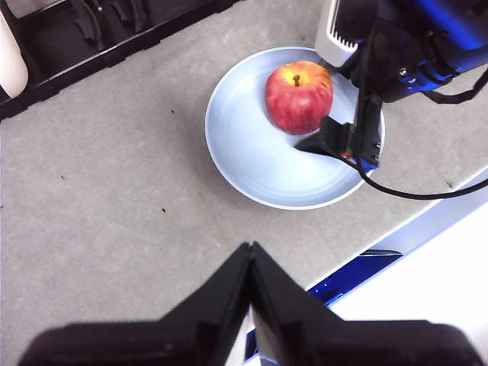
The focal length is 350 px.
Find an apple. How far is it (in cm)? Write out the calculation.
Position in the image: (299, 96)
Edges: (298, 61), (298, 134)
Size in the image = 134 - 61 = 73 px
Physical size ≈ 8.5 cm
Depth = focal length · physical size / size in the image = 350 · 8.5 / 73 = 40.8 cm
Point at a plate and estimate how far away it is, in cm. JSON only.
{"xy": [252, 145], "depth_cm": 39.7}
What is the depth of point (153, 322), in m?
0.058
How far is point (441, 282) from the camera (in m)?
0.357
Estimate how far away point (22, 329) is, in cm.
34.8
